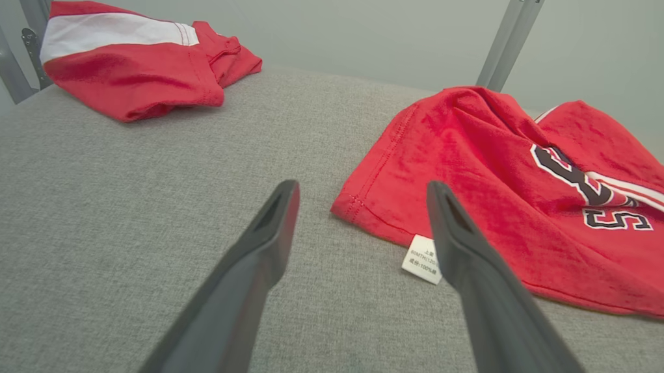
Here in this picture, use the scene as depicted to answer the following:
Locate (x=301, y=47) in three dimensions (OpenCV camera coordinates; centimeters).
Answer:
(-6.8, -31.4, 70.6)

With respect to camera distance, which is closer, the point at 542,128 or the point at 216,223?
the point at 216,223

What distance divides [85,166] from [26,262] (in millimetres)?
83

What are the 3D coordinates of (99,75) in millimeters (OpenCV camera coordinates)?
(-222, -106, 307)

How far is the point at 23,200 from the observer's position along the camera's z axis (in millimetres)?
212

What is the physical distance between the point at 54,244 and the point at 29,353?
0.207 feet

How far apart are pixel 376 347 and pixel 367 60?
0.66 meters

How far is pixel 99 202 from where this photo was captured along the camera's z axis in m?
0.22

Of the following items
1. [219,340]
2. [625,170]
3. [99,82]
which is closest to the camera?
[219,340]

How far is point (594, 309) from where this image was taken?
0.621 ft

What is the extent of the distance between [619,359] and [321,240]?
0.629 ft

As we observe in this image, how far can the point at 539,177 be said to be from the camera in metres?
0.23

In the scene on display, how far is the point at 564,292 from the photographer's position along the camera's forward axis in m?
0.19

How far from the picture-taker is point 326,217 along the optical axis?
224 mm

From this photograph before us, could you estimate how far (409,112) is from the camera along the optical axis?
291 mm

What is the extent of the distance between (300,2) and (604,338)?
27.66 inches

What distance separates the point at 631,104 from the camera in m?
0.72

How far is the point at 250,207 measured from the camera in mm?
224

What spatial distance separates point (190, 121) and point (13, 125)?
146mm

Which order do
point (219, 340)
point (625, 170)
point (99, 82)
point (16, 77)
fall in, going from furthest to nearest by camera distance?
point (16, 77)
point (99, 82)
point (625, 170)
point (219, 340)

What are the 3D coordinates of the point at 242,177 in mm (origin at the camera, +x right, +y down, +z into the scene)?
(-67, -7, 244)

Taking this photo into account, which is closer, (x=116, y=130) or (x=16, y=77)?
(x=116, y=130)
